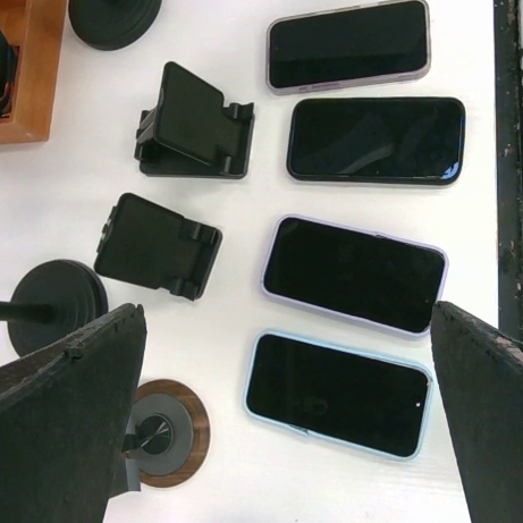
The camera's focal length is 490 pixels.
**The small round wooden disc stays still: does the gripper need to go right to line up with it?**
No

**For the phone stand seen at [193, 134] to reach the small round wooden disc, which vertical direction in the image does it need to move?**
Down

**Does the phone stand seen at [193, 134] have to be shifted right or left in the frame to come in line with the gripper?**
Right

